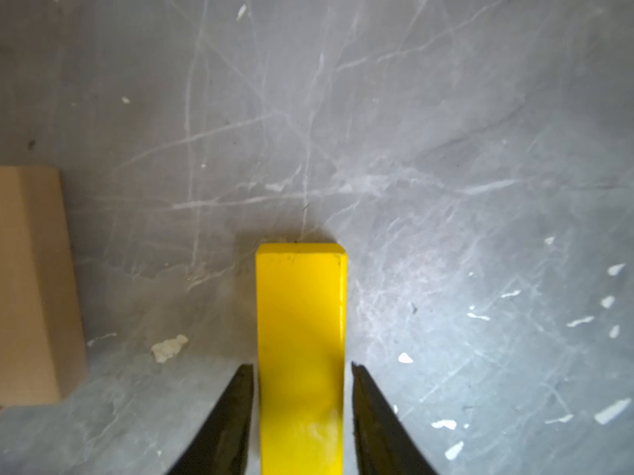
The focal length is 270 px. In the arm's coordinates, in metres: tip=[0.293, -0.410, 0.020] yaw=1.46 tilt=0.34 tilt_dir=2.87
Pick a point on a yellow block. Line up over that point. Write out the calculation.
Yellow block: pixel (300, 308)
Spot straight below the gripper: (297, 380)
Gap right in the picture ≈ 0.001 m
Gap up in the picture ≈ 0.027 m
Picture right, in the arm's axes = (cos(yaw), sin(yaw)) = (cos(1.46), sin(1.46)) = (0.111, 0.994)
Picture up, in the arm's axes = (-sin(yaw), cos(yaw)) = (-0.994, 0.111)
Move = gap right × picture right + gap up × picture up = 0.001 × (0.111, 0.994) + 0.027 × (-0.994, 0.111) = (-0.027, 0.004) m
New position = tip + move = (0.293, -0.410) + (-0.027, 0.004) = (0.266, -0.406) m
Length of the move = √((-0.027)² + 0.004²) = 0.027 m
Lined up before the move (within 0.02 m)? 0.027 ≥ 0.02, so no
